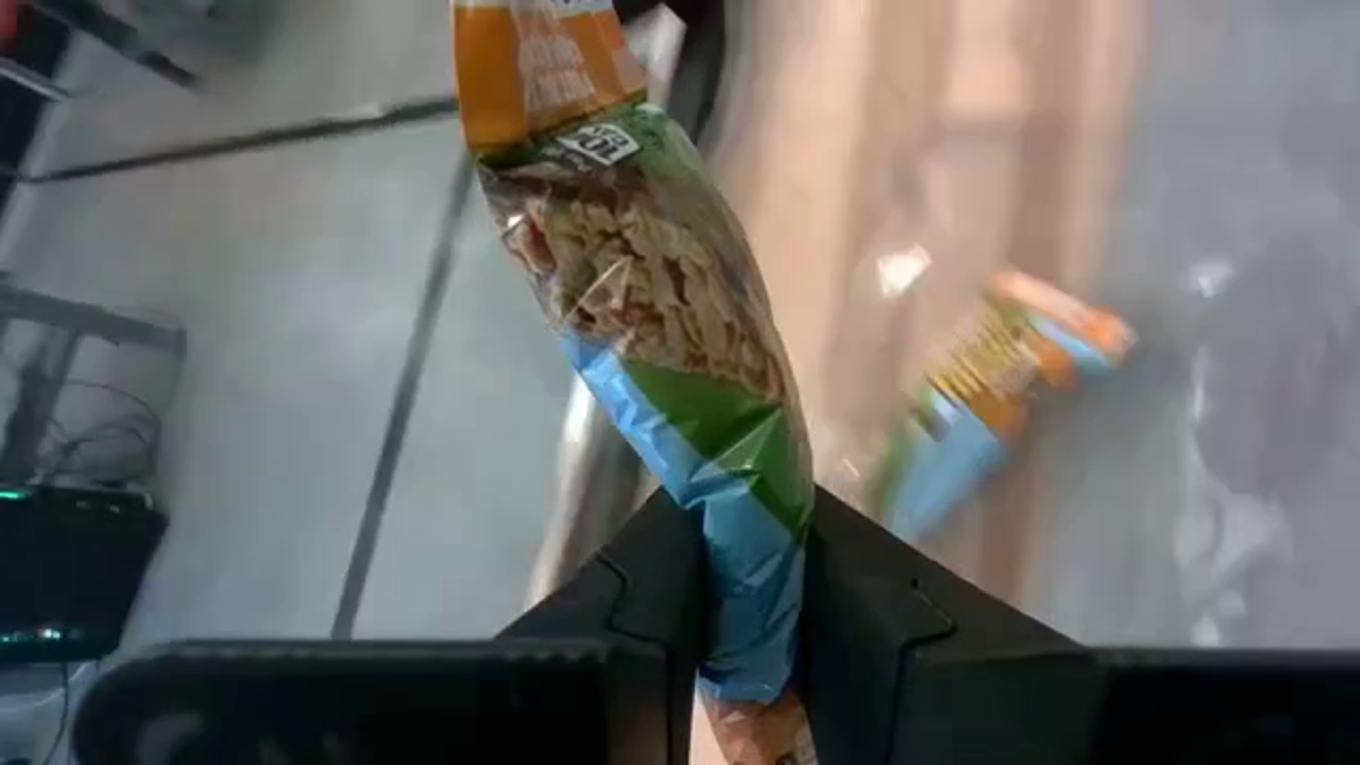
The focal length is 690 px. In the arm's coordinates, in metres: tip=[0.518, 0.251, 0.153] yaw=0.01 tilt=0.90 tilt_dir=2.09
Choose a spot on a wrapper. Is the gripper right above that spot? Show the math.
Wrapper: pixel (734, 562)
Spot straight below the gripper: (748, 509)
Offset right in the picture ≈ 0.010 m (measured parallel to the ground, though from here the point appears left of the landing spot)
Offset up in the picture ≈ -0.012 m
Picture right, in the arm's axes = (cos(yaw), sin(yaw)) = (cos(0.01), sin(0.01)) = (1.000, 0.010)
Picture up, in the arm's axes = (-sin(yaw), cos(yaw)) = (-0.010, 1.000)
Move = offset right × picture right + offset up × picture up = 0.010 × (1.000, 0.010) + (-0.012) × (-0.010, 1.000) = (0.010, -0.012) m
New position = tip + move = (0.518, 0.251) + (0.010, -0.012) = (0.528, 0.239) m
Length of the move = √(0.010² + (-0.012)²) = 0.016 m
Lined up (within 0.02 m)? 0.016 < 0.02, so yes
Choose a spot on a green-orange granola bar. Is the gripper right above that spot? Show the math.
Green-orange granola bar: pixel (640, 279)
Spot straight below the gripper: (748, 509)
Offset right in the picture ≈ 0.007 m (measured parallel to the ground, though from here the point appears left of the landing spot)
Offset up in the picture ≈ 0.018 m
Picture right, in the arm's axes = (cos(yaw), sin(yaw)) = (cos(0.01), sin(0.01)) = (1.000, 0.010)
Picture up, in the arm's axes = (-sin(yaw), cos(yaw)) = (-0.010, 1.000)
Move = offset right × picture right + offset up × picture up = 0.007 × (1.000, 0.010) + 0.018 × (-0.010, 1.000) = (0.007, 0.018) m
New position = tip + move = (0.518, 0.251) + (0.007, 0.018) = (0.525, 0.269) m
Length of the move = √(0.007² + 0.018²) = 0.019 m
Lined up (within 0.02 m)? 0.019 < 0.02, so yes
